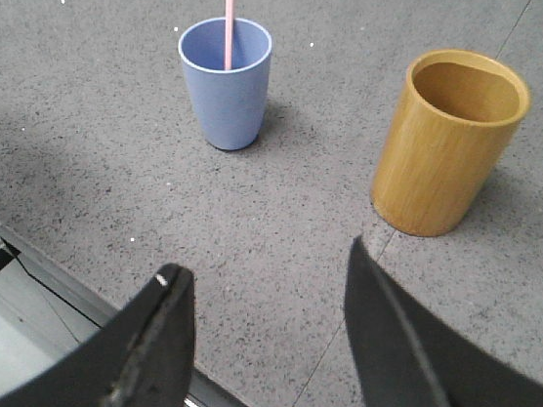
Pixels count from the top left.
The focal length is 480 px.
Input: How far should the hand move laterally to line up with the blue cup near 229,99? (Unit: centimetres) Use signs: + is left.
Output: 2.9
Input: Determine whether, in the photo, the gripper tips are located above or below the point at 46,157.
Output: below
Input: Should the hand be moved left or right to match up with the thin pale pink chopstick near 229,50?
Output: left
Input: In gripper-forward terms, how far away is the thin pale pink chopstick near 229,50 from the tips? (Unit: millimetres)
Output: 338
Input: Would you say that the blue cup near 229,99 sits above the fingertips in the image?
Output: yes
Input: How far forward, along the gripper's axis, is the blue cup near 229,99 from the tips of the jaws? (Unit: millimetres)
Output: 294
